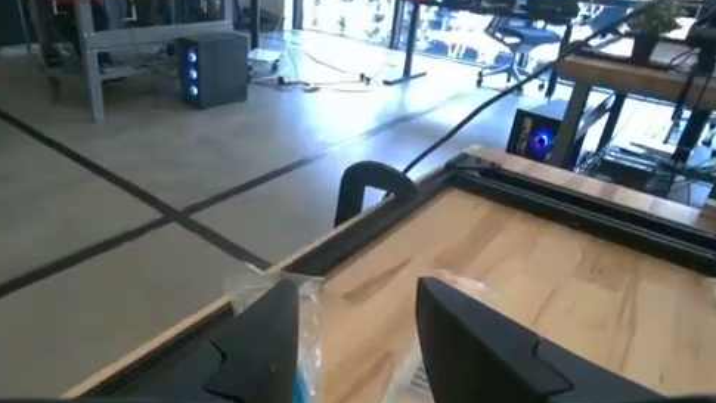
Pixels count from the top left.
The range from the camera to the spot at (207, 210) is 2.29 meters.
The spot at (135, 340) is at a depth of 1.50 meters.
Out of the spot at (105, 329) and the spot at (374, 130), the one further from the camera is the spot at (374, 130).
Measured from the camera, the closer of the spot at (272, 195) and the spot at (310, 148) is the spot at (272, 195).
